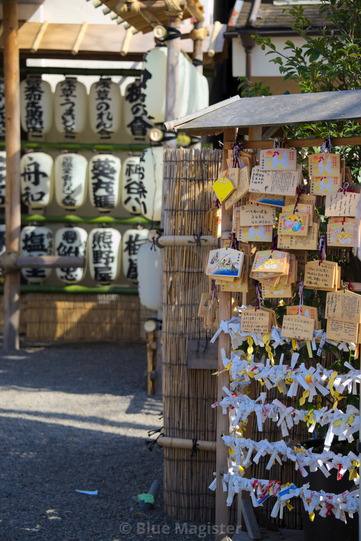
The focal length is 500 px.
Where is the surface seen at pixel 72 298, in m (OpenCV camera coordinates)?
(-1.79, 0.47, 8.26)

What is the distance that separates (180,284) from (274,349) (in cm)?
86

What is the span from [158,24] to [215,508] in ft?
16.2

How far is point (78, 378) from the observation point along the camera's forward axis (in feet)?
21.0

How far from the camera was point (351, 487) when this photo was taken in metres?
2.47

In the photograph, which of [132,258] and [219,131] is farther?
[132,258]

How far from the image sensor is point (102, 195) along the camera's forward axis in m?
7.79

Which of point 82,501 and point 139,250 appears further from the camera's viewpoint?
point 139,250

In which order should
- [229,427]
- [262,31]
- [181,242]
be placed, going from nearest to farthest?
[229,427] < [181,242] < [262,31]

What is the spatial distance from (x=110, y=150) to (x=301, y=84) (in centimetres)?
548

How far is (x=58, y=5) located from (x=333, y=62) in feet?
25.3

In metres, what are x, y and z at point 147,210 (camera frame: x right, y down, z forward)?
(-0.40, -0.74, 6.07)

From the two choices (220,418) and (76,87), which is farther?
(76,87)

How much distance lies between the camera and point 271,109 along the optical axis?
2.41m

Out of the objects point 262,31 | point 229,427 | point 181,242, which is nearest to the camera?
point 229,427

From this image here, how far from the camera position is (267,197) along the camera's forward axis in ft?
8.18

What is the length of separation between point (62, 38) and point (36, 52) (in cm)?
49

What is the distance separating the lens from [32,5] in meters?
7.54

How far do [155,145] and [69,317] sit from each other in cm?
350

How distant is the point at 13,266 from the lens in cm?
752

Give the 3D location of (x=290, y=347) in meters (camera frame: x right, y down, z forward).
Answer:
(0.58, 0.40, 2.62)

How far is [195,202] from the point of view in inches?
126

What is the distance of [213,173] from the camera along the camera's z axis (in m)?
3.20
